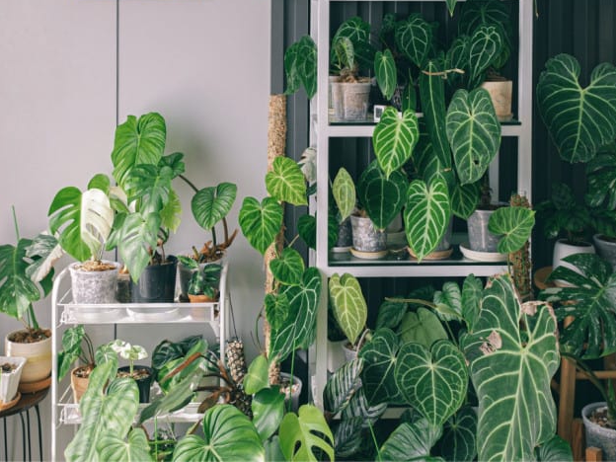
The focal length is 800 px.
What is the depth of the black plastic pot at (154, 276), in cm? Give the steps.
Endpoints: (169, 255), (168, 302)
Actual size: about 16.0 cm
Size in pixels = sqrt((169 - 168)^2 + (302 - 255)^2) = 47 px
Depth = focal length * actual size / size in pixels = 800 * 16.0 / 47 = 272.3 cm
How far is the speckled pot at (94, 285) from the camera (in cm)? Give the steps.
Endpoints: (69, 271), (119, 271)
Actual size: about 16.9 cm
Size in pixels = 119 - 69 = 50 px
Depth = focal length * actual size / size in pixels = 800 * 16.9 / 50 = 270.4 cm
